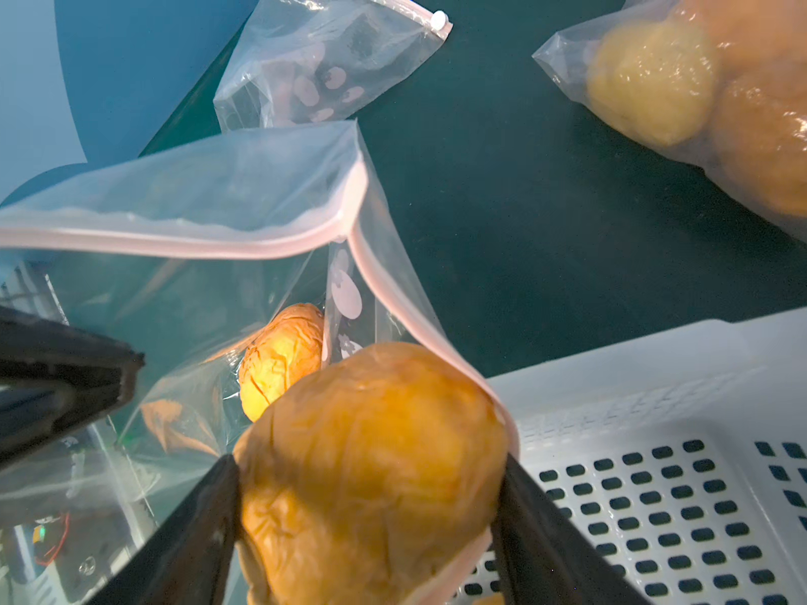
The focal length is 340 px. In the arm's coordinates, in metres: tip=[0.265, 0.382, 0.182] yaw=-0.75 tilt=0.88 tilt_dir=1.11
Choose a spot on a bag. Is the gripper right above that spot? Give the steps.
Bag: pixel (710, 78)
Where the gripper would land: (358, 481)
Offset right in the picture ≈ 0.180 m
Offset up in the picture ≈ 0.188 m
Picture right, in the arm's axes = (cos(yaw), sin(yaw)) = (cos(-0.75), sin(-0.75)) = (0.732, -0.682)
Picture up, in the arm's axes = (-sin(yaw), cos(yaw)) = (0.682, 0.732)
Move = offset right · picture right + offset up · picture up = 0.180 · (0.732, -0.682) + 0.188 · (0.682, 0.732) = (0.260, 0.015) m
Goal = tip + move = (0.265, 0.382) + (0.260, 0.015) = (0.525, 0.397) m
Length of the move = √(0.260² + 0.015²) = 0.260 m
Lined up (within 0.02 m)? 0.260 ≥ 0.02, so no
